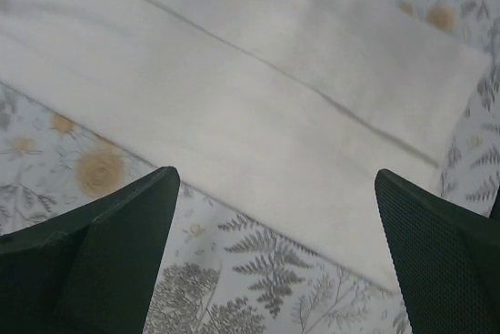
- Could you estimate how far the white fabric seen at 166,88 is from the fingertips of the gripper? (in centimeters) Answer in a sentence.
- Measured from the fingertips, the white fabric seen at 166,88 is 20.3 cm away.
